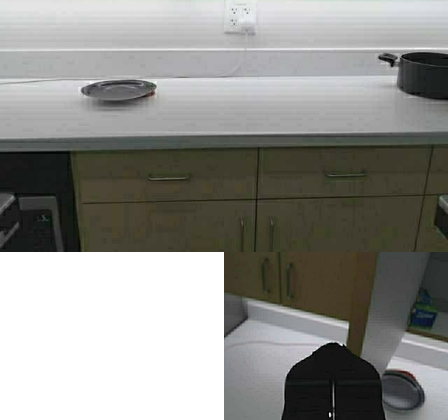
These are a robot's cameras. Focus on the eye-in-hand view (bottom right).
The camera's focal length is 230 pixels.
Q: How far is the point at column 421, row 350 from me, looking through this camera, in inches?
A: 40.5 inches
